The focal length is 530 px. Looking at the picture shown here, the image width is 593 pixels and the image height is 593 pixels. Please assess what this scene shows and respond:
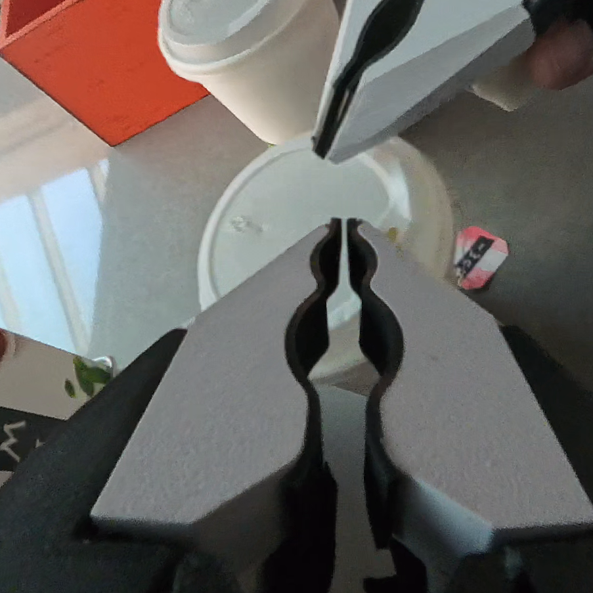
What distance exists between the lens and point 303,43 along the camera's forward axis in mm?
242

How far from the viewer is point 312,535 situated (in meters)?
0.242

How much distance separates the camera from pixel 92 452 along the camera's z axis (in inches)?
3.00

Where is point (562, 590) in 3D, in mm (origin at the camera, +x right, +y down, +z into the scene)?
(29, 32, 55)

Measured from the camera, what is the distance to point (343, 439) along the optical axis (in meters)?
0.259

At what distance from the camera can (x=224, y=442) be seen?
0.076m

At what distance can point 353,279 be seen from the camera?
0.128 m

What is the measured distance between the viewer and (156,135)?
16.62 inches

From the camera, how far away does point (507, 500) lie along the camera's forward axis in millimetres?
65

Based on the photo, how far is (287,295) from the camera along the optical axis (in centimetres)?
10.4
